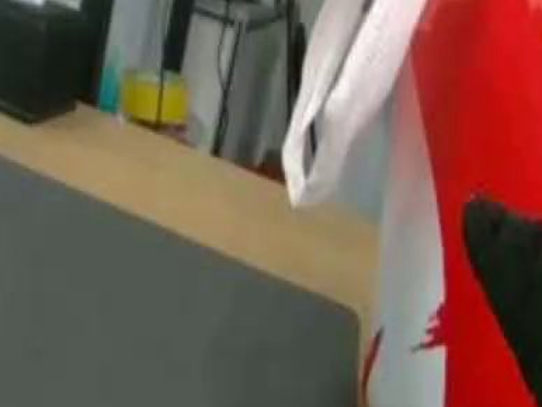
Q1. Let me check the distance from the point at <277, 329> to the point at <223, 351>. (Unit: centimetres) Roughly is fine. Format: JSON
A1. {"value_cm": 7}

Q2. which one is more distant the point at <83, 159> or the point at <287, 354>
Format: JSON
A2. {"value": "point at <83, 159>"}

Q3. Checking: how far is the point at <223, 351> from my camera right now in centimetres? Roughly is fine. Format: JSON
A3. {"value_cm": 49}

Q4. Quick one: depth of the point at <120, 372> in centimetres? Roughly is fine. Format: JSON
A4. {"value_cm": 42}

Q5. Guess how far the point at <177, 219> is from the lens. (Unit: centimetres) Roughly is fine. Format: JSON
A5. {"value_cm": 69}

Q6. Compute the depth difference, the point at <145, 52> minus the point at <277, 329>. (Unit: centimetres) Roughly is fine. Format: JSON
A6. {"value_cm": 88}

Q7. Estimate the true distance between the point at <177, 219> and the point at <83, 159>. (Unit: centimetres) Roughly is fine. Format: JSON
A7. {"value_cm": 13}

